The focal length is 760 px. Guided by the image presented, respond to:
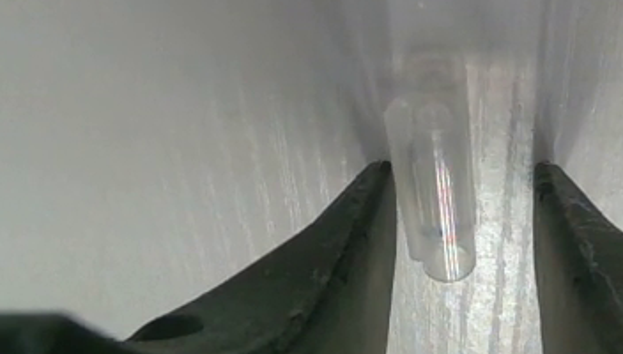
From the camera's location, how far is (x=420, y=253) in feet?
0.55

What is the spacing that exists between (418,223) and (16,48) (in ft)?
0.27

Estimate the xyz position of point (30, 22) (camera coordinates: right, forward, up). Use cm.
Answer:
(-4.8, 14.2, 2.7)

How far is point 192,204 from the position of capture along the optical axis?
167mm

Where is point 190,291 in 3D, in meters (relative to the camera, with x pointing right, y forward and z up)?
(-0.026, 0.189, -0.026)

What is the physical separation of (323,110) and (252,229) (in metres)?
0.04

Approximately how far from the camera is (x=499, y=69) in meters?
0.13

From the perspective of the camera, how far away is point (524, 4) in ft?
0.39

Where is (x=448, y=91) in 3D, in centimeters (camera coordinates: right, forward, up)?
(2.5, 13.4, 1.5)

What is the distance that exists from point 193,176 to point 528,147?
0.220 ft

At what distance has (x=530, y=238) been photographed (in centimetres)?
15.7

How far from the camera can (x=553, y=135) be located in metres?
0.14

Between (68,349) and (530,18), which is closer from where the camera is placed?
(68,349)

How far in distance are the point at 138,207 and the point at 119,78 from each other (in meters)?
0.03

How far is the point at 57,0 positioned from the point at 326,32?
46 millimetres

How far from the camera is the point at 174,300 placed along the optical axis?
0.19m

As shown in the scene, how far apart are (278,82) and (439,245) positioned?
0.05 m

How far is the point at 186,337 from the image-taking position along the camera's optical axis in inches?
2.93

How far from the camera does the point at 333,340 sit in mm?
79
